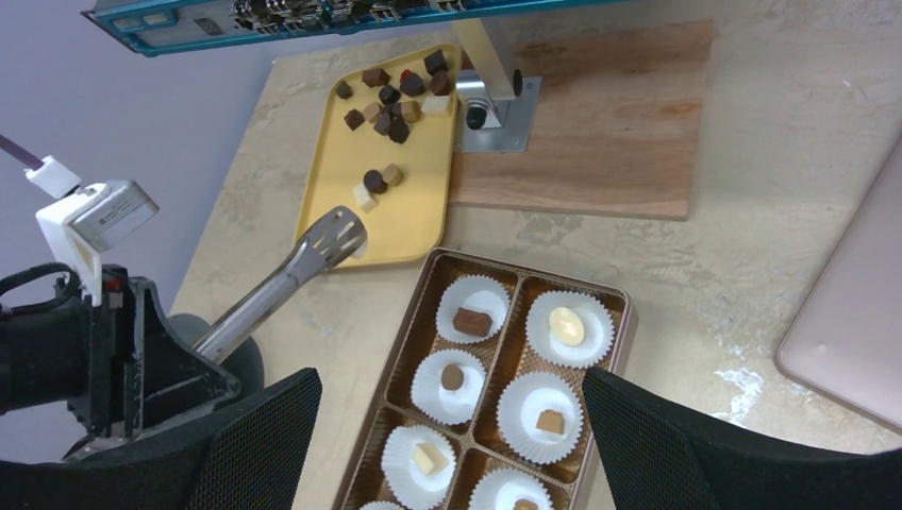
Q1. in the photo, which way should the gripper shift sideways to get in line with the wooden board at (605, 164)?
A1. Right

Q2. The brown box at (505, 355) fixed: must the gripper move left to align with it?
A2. No

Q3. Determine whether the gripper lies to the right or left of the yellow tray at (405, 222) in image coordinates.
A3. Right

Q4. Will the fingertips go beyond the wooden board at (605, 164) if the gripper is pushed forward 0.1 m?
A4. No

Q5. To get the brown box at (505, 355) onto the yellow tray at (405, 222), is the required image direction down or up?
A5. Up

